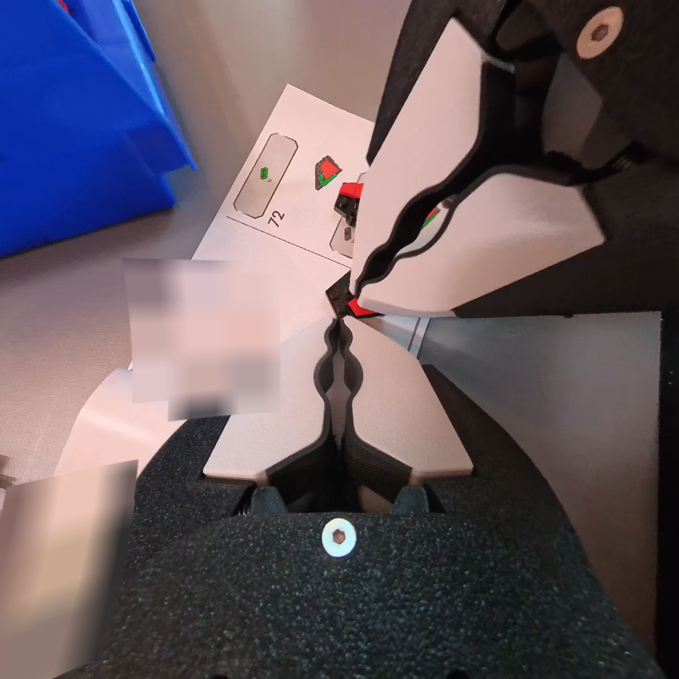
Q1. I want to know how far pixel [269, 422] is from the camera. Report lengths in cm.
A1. approx. 7.6 centimetres

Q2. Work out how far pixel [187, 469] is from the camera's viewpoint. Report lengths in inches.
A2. approx. 2.6 inches

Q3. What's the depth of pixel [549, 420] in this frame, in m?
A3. approx. 0.150 metres

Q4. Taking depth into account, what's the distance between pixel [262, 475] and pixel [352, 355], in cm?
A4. approx. 5.0 centimetres

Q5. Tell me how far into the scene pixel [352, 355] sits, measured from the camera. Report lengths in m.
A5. approx. 0.101 metres

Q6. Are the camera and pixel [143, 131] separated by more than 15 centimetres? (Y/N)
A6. N

